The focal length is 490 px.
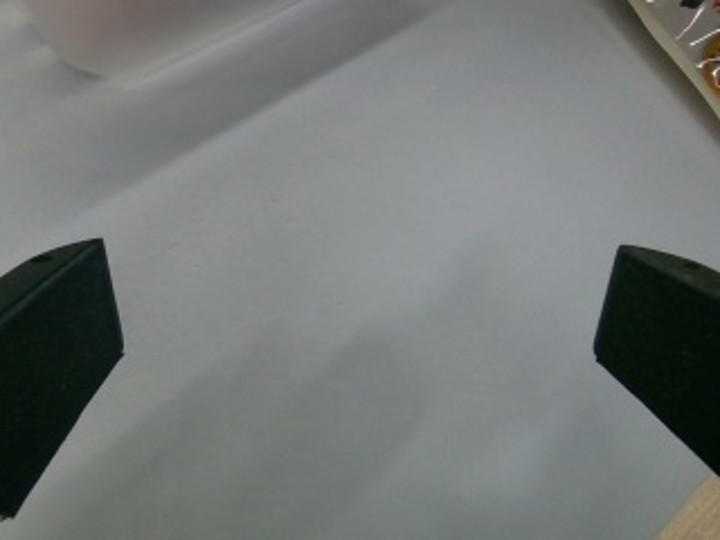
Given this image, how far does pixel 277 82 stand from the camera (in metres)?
0.177

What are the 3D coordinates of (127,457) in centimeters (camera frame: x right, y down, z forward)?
(-5.8, 4.7, 11.8)

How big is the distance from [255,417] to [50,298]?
0.243 feet

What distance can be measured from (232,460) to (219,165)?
0.092 metres

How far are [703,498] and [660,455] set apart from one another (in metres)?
0.013

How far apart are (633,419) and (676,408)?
62 millimetres

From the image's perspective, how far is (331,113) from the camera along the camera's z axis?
0.565 ft

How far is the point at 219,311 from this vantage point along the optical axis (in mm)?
137

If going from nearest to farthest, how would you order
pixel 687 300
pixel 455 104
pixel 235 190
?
pixel 687 300, pixel 235 190, pixel 455 104

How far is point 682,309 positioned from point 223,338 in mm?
104

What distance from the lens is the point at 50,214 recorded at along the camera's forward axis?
0.145 meters

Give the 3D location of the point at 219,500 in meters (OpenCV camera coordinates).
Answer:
(-0.034, 0.056, 0.116)

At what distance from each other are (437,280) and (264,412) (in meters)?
0.063

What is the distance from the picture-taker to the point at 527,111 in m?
0.181

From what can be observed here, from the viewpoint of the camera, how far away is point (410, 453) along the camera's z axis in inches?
4.92

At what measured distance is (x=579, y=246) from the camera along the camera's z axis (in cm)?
15.7

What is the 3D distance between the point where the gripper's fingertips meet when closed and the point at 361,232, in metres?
0.042

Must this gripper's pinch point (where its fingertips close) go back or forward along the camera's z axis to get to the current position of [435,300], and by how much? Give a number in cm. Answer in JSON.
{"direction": "forward", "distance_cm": 3.2}

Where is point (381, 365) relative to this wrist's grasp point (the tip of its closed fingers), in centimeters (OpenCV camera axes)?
(0.4, 2.4, 2.2)

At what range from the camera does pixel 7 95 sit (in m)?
0.164

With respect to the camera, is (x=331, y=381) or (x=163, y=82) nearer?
(x=331, y=381)

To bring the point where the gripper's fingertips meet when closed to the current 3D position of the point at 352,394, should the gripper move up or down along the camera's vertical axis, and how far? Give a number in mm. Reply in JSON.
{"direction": "down", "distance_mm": 31}

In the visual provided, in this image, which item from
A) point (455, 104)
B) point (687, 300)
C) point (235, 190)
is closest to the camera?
point (687, 300)

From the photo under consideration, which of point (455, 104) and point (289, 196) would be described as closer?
point (289, 196)

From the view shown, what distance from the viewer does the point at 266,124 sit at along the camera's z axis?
168 mm

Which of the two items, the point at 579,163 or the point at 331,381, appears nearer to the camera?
the point at 331,381

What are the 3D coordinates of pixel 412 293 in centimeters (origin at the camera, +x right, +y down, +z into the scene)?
(1.5, 0.7, 14.5)
